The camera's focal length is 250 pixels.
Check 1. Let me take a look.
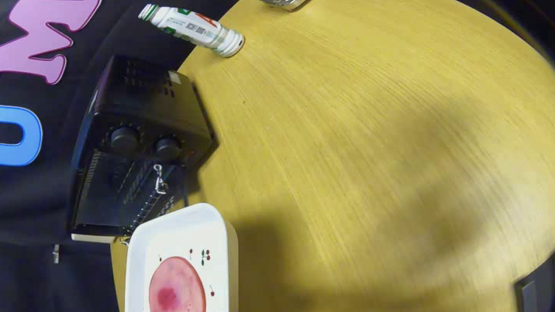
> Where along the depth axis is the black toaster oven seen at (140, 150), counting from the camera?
About 0.315 metres.
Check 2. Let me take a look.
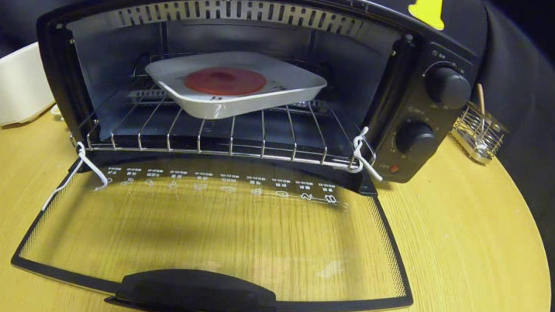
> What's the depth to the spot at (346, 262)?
About 0.175 metres.
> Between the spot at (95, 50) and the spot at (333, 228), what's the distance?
About 0.268 metres.
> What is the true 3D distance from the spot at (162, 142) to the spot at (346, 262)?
About 0.180 metres.
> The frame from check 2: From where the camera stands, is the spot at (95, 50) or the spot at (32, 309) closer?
The spot at (32, 309).
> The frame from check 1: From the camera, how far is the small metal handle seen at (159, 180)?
About 0.364 metres.
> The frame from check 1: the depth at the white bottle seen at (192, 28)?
About 0.365 metres.
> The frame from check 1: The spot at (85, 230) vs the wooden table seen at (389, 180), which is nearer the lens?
The wooden table seen at (389, 180).
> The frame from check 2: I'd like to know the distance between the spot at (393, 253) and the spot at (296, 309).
About 0.107 metres.
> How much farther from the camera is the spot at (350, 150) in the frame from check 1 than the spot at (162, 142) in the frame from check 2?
0.050 metres.
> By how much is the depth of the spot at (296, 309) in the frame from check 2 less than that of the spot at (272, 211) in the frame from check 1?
0.144 metres.
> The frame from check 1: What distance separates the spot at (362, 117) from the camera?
About 0.242 metres.
